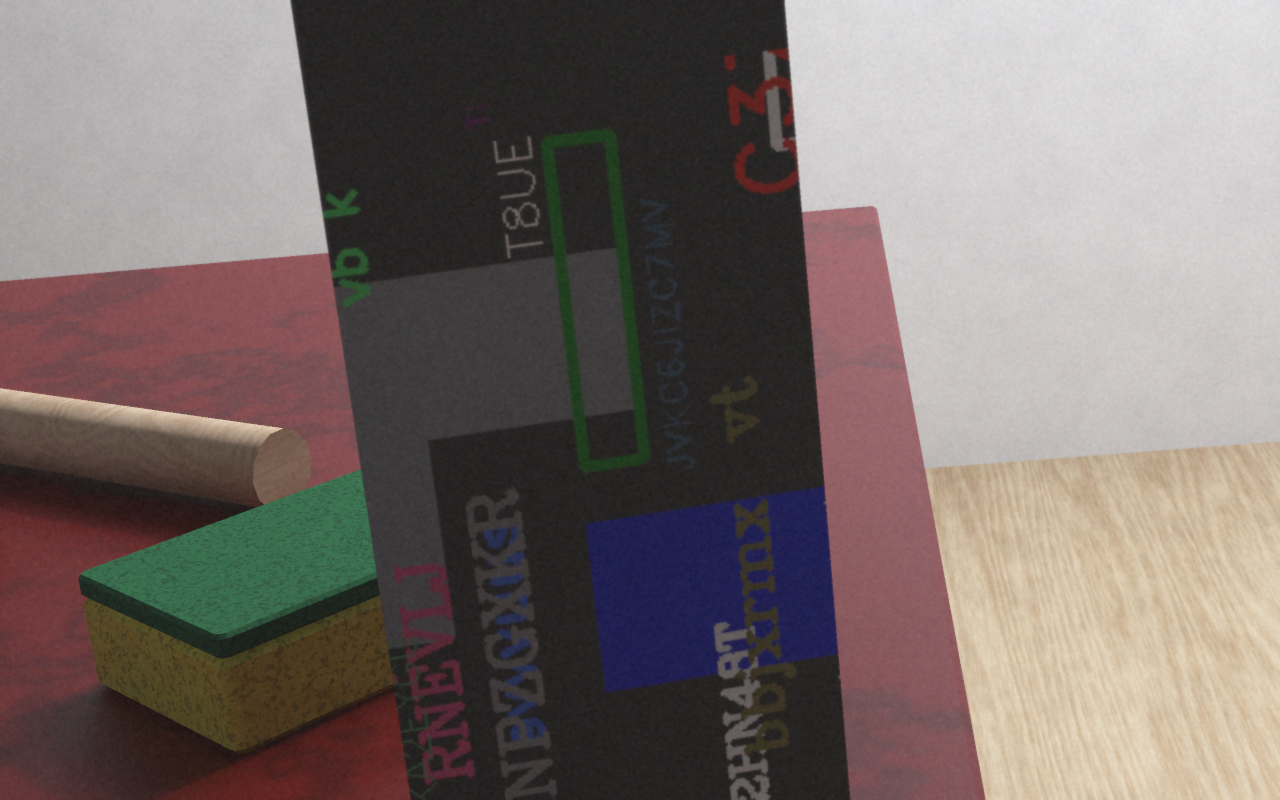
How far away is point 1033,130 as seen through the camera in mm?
2772

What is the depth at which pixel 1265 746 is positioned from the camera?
2.101 metres

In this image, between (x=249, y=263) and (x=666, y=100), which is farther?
(x=249, y=263)

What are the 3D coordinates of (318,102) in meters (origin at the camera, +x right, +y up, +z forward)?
(-0.038, 0.036, 0.262)

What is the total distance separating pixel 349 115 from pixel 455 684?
2.99 inches

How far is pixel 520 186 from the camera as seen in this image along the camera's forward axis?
269 millimetres

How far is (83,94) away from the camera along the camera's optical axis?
2.831 meters

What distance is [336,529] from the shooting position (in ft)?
1.807

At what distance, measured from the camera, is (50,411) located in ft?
2.296

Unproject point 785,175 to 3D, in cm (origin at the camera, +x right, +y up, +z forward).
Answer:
(1.8, 2.8, 27.5)

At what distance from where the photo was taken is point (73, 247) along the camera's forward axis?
2.896m

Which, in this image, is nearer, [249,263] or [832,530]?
[832,530]

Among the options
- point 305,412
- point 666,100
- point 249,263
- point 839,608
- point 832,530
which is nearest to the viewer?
point 666,100

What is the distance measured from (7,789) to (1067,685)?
6.148 feet

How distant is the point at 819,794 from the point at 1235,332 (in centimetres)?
264.9

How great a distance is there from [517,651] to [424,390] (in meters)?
0.038

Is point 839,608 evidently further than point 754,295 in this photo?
Yes

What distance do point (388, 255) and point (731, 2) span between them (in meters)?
0.052

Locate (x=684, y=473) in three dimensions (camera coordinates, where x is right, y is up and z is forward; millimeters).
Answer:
(6, -9, 284)

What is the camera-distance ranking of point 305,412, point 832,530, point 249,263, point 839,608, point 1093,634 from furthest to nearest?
point 1093,634
point 249,263
point 305,412
point 832,530
point 839,608

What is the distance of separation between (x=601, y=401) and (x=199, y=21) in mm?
2618

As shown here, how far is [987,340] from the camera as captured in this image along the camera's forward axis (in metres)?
2.861

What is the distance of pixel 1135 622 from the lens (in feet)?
7.861
